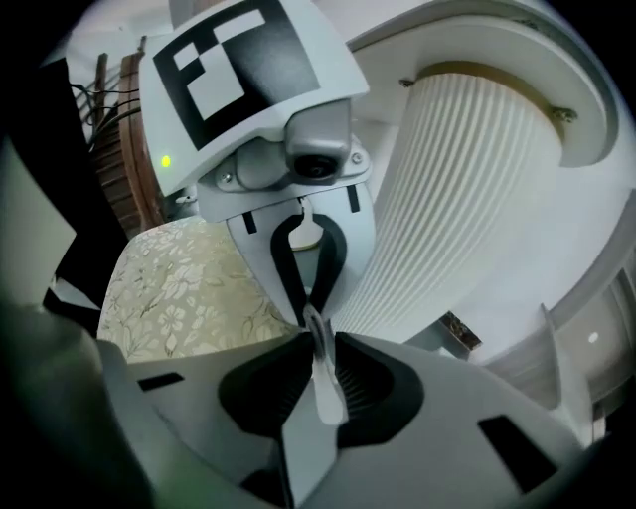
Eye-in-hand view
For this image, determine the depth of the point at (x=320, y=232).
About 939 millimetres
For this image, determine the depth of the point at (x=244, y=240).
About 106 millimetres
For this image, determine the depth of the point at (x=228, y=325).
About 122 millimetres
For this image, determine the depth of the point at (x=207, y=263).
About 171 millimetres
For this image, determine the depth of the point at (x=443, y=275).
About 189 millimetres
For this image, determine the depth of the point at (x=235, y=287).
About 155 millimetres
